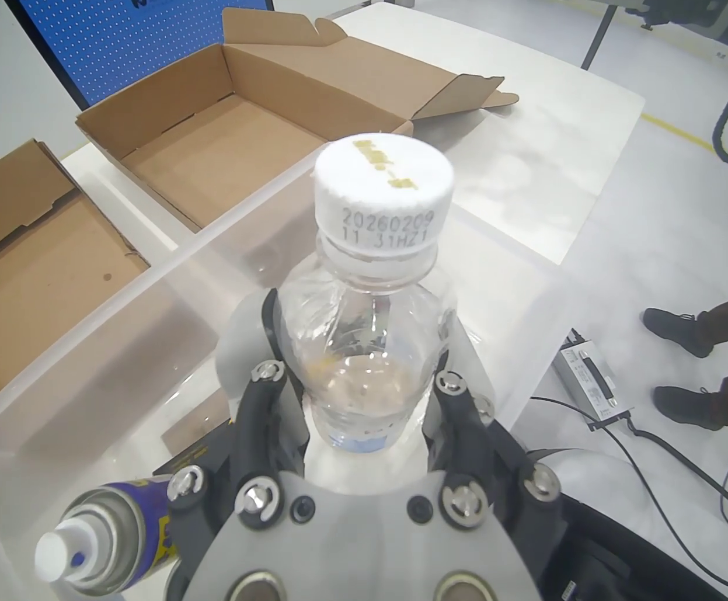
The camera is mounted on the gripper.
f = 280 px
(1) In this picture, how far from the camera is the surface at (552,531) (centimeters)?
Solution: approximately 6.0 cm
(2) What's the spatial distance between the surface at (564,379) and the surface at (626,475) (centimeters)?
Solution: approximately 43.1 cm
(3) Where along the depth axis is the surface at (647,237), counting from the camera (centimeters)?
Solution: approximately 119.0 cm
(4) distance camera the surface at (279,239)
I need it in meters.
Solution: approximately 0.214 m
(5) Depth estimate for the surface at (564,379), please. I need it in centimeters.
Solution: approximately 90.7 cm
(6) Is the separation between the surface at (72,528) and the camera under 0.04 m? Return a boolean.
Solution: false
